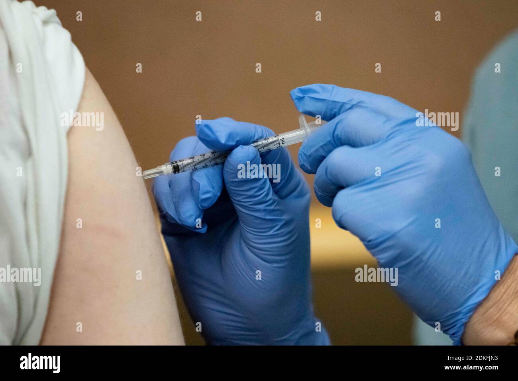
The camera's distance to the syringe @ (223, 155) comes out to 30.2 cm.
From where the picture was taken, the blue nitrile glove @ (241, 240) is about 32.3 cm away.
